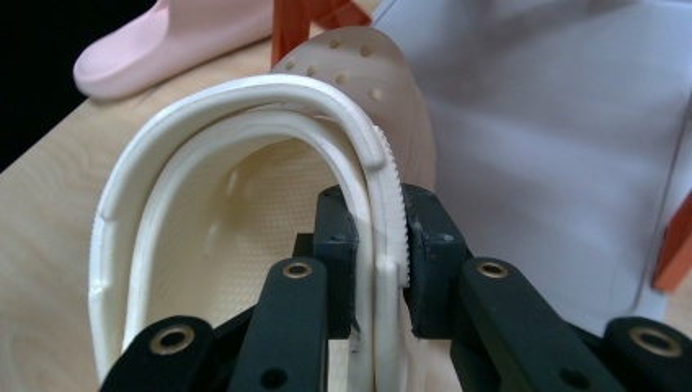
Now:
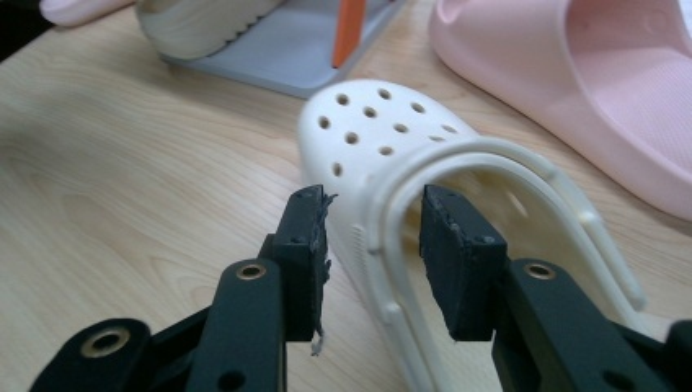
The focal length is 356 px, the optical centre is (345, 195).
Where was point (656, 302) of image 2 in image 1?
out of view
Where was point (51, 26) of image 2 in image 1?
[85, 100]
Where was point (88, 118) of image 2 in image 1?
hidden
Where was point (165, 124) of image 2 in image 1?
hidden
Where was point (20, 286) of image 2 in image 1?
out of view
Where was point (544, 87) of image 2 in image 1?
out of view
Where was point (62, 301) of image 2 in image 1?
out of view
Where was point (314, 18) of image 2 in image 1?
[541, 141]
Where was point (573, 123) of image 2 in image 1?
out of view
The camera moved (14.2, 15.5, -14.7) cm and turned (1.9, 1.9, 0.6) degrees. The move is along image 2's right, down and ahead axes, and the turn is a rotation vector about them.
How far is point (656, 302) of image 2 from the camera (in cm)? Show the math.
Same point in image 1: out of view, so can't triangulate
Depth ≈ 17.3 cm
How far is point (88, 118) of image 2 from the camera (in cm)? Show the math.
Same point in image 1: hidden, so can't triangulate
Depth ≈ 36.4 cm
